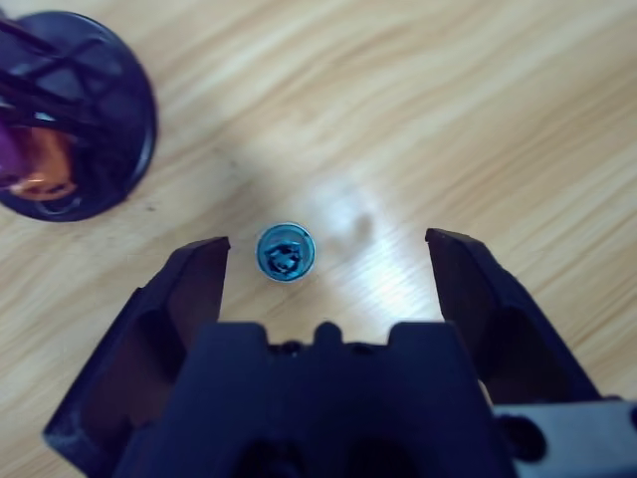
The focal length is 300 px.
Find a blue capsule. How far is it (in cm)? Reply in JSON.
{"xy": [284, 251], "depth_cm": 16.0}
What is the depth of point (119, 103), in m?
0.16
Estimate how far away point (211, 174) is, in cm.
17.1
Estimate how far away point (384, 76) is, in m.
0.17
